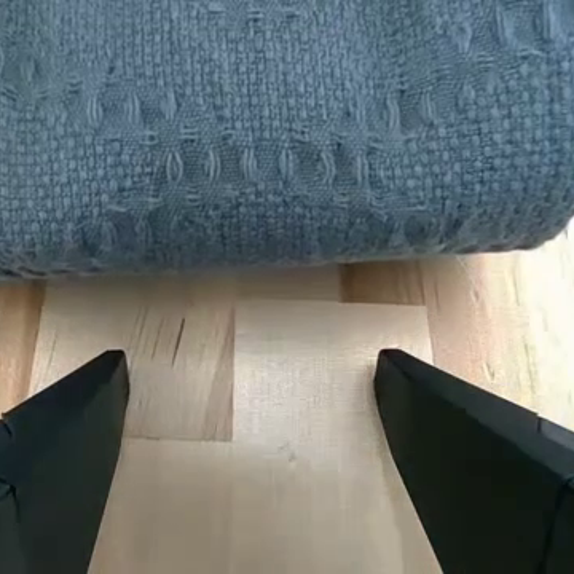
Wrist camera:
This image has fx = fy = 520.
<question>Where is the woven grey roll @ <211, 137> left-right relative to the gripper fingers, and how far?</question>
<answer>Left: 1.1cm</answer>
